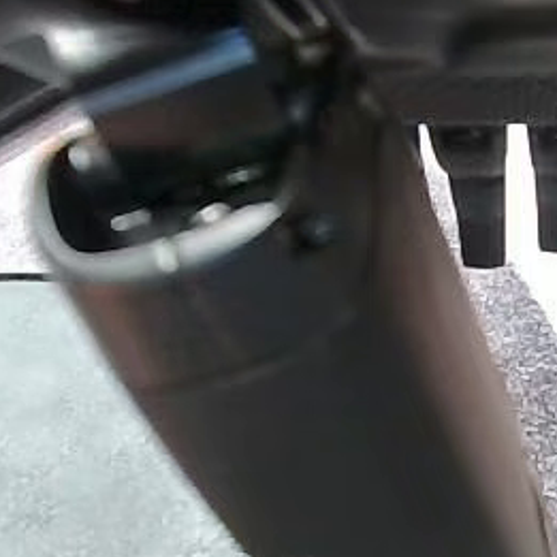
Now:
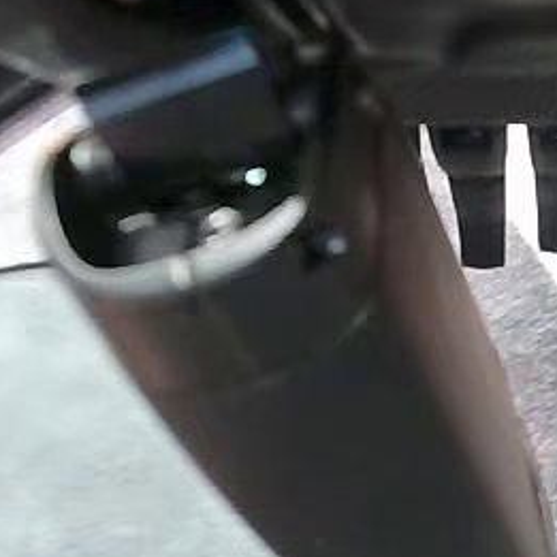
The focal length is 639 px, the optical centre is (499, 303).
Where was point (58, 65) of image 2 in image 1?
on the gripper
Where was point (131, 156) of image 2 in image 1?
on the gripper
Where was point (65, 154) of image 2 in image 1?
on the gripper
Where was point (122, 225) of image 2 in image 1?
on the gripper
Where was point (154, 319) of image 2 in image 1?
on the gripper
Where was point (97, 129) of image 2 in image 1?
on the gripper
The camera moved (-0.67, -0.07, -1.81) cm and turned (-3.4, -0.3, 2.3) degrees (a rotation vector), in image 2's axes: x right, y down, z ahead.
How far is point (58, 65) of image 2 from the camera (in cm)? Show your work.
In image 1: it moves with the camera, so can't triangulate
Estimated depth ≈ 5.2 cm
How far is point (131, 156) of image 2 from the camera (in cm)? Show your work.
In image 1: it moves with the camera, so can't triangulate
Estimated depth ≈ 5.4 cm
